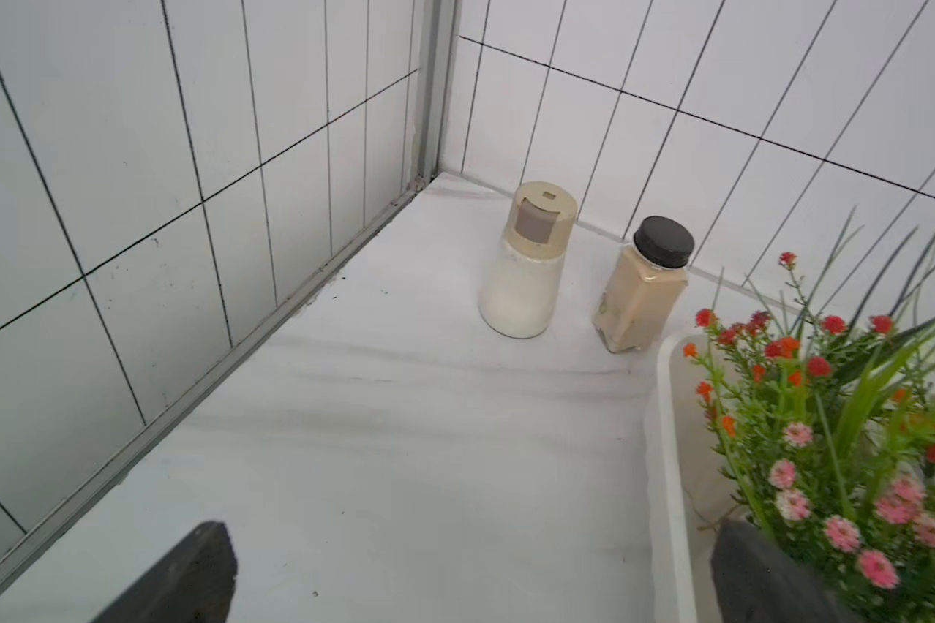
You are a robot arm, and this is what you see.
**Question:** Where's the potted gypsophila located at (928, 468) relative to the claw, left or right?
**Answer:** right

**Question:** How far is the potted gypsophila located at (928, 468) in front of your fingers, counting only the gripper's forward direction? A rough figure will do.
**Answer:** about 8 cm

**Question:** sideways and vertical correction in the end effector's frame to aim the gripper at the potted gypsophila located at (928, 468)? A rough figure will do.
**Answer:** right by 19 cm, then down by 7 cm

